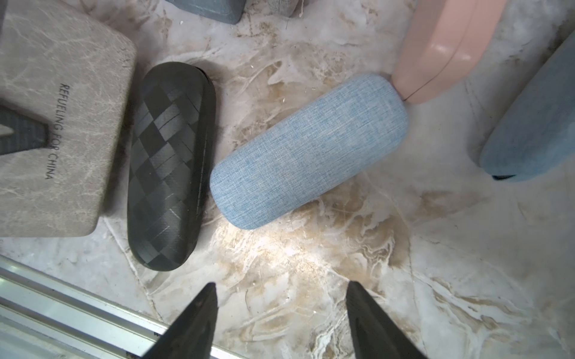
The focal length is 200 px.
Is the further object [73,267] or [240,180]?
[73,267]

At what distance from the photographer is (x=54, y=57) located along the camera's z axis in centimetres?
15.6

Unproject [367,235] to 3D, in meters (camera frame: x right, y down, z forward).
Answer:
(0.076, 0.048, 0.183)

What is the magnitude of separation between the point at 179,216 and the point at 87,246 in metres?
0.130

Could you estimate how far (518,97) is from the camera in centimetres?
15.9

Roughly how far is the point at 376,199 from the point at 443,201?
0.057 metres

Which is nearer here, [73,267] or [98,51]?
[98,51]

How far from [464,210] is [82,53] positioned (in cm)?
33.7

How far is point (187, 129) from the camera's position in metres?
0.153

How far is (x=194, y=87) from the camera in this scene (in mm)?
154

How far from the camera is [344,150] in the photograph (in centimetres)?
14.4

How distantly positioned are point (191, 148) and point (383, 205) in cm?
16.7

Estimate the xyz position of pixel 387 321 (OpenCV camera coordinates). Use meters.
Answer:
(0.036, 0.046, 0.070)

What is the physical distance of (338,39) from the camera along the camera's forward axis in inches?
6.91

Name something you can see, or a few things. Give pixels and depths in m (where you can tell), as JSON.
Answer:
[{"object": "grey-beige marbled glasses case", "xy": [62, 124]}, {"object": "black woven case", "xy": [170, 165], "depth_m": 0.154}, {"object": "light blue case", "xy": [311, 149], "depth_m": 0.144}]

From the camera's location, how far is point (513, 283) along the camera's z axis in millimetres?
176

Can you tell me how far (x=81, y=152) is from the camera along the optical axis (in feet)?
0.555

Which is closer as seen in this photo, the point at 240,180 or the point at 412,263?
the point at 240,180
